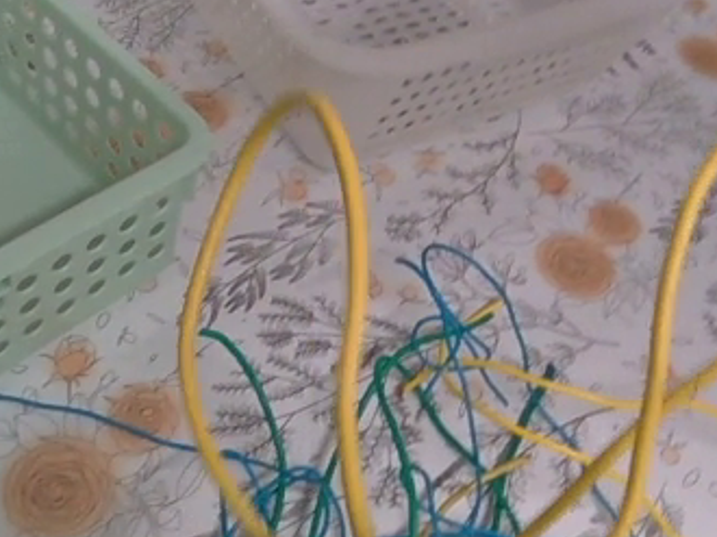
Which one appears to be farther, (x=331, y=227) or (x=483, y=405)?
(x=331, y=227)

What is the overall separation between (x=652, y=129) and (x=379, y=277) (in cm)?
20.8

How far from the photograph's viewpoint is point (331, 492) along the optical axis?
0.321 meters

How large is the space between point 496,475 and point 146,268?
0.167m

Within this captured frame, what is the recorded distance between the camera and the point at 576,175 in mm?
462

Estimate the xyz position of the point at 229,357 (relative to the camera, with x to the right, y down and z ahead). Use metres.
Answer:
(-0.054, 0.038, 0.351)

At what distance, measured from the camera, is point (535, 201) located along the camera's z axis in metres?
0.443

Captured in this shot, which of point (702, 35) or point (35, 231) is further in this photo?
point (702, 35)

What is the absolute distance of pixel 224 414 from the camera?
1.097 ft

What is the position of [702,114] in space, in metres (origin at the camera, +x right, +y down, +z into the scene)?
(0.203, -0.091, 0.516)

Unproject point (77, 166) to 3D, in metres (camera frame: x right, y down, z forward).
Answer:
(-0.130, -0.047, 0.386)

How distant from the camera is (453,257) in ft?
1.342

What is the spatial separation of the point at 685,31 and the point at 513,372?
31.1 centimetres

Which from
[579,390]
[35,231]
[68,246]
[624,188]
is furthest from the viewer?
[624,188]

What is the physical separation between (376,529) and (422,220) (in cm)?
16.0

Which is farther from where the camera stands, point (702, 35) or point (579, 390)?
point (702, 35)

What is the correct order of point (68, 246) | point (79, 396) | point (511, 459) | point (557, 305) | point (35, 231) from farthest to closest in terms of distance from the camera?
1. point (557, 305)
2. point (511, 459)
3. point (79, 396)
4. point (68, 246)
5. point (35, 231)

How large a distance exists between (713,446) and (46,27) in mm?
337

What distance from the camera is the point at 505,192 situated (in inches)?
17.44

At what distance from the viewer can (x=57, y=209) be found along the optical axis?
1.225ft

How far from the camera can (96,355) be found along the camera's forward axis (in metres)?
0.338

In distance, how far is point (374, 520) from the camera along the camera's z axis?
12.64 inches

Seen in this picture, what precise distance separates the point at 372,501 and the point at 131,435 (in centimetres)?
9.7
